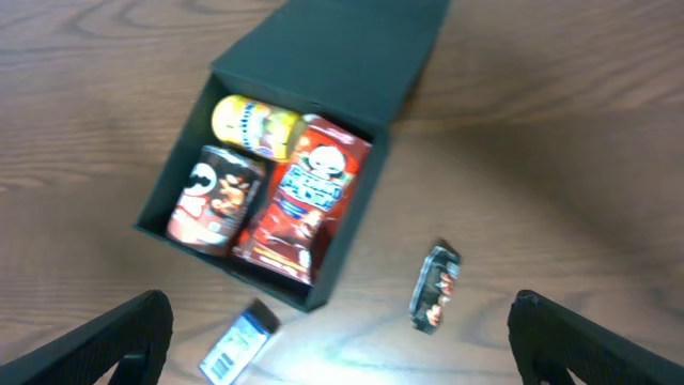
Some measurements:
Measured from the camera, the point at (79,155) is 46.4 cm away.
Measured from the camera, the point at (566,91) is 37.6 cm away.
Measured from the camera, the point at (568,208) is 35.1 cm away.
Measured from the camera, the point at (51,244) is 44.1 cm away.
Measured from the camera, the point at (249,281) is 30.8 cm away.
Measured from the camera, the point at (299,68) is 36.2 cm away.
